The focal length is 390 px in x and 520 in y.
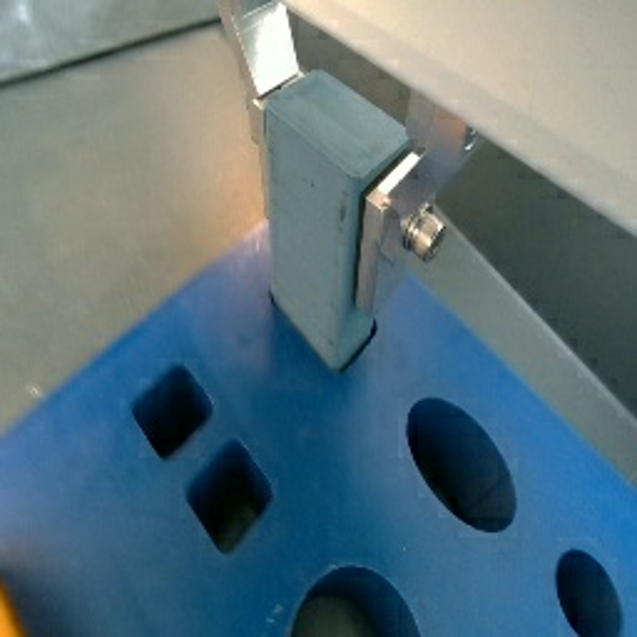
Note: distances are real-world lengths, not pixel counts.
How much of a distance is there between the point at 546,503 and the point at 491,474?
0.066 feet

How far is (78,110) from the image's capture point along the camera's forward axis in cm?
29.5

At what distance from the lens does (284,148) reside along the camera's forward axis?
4.59 inches

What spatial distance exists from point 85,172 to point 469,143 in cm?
26.3

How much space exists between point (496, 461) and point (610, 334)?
0.424ft

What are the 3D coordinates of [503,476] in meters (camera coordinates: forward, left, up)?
(0.150, -0.075, -0.046)

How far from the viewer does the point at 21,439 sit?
134mm

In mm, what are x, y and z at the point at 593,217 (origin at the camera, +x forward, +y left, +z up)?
(219, -160, 43)

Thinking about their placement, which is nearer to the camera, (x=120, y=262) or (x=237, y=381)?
(x=237, y=381)

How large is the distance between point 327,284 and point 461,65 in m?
0.068

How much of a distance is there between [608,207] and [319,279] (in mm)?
82

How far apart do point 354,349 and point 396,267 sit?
4.2 cm

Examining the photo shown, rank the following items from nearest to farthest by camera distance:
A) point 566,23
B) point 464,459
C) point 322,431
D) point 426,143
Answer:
1. point 566,23
2. point 426,143
3. point 322,431
4. point 464,459

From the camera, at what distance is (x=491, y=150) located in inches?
9.84

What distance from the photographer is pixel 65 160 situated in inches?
10.63

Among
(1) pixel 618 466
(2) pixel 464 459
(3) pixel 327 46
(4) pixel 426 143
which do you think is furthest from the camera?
(3) pixel 327 46

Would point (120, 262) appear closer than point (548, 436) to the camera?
No

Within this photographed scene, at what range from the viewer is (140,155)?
0.918 feet

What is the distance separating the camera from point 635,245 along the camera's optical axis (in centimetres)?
20.8

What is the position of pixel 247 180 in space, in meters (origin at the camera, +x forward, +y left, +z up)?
(0.279, 0.046, 0.075)

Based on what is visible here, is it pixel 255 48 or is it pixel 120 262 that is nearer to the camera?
pixel 255 48

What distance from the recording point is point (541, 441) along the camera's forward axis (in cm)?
15.5

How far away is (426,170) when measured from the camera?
0.107 meters
